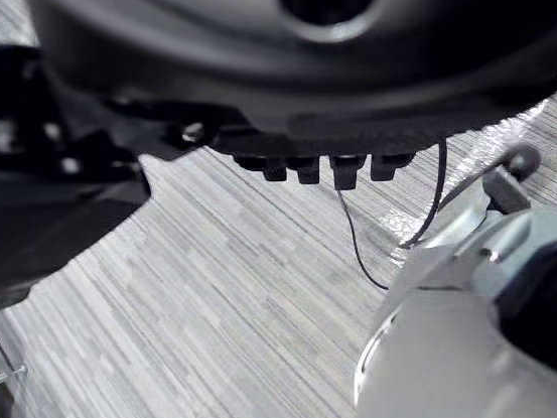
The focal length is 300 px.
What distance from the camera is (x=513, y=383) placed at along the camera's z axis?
0.396 ft

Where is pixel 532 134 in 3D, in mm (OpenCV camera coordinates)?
(457, -134, 512)

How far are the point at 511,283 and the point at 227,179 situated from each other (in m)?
0.822

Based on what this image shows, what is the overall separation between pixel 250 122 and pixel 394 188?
0.661 metres

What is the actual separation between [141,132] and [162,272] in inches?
48.14

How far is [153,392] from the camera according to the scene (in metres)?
1.345

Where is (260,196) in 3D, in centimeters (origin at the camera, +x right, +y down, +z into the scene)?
(-4.9, -3.3, 86.8)

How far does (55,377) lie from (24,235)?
75.93 inches

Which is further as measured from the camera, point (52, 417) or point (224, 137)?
point (52, 417)

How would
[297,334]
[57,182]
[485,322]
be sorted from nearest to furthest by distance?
[57,182] → [485,322] → [297,334]

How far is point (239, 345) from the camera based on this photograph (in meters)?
1.044

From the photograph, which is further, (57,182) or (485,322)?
(485,322)

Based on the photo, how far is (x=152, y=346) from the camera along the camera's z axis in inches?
52.55

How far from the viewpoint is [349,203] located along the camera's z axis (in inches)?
28.73

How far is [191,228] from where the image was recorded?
1.051m

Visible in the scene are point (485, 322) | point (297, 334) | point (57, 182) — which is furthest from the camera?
point (297, 334)

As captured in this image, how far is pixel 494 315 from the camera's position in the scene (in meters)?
0.153

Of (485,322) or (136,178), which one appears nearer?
(136,178)

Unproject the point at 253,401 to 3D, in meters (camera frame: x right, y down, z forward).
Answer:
(-0.084, 0.662, 1.061)

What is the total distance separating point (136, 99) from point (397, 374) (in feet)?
0.648

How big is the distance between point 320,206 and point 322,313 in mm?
301

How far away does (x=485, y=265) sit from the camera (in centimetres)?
18.7

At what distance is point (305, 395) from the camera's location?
0.926 m
